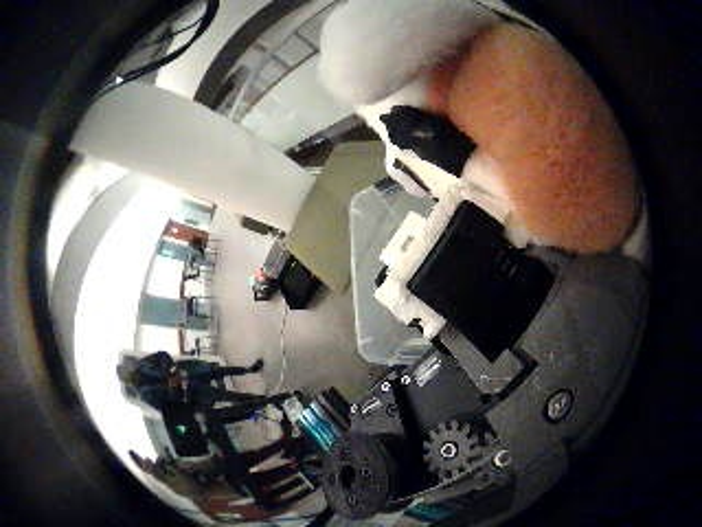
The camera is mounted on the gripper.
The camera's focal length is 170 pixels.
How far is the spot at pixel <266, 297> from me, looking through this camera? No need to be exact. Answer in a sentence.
The spot at pixel <266, 297> sits 171 cm from the camera.
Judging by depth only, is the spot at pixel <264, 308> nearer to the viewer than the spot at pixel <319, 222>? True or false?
False
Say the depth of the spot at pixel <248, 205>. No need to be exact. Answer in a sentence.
The camera is separated from the spot at pixel <248, 205> by 95 cm.
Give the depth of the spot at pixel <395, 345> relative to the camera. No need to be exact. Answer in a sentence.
From the lens, the spot at pixel <395, 345> is about 39 cm away.
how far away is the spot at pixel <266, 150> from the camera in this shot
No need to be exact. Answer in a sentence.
In this image, the depth of the spot at pixel <266, 150> is roughly 87 cm.
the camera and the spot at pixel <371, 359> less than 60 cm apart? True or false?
True
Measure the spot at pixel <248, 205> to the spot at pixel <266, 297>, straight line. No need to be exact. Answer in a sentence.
The direct distance between the spot at pixel <248, 205> and the spot at pixel <266, 297> works out to 113 cm.
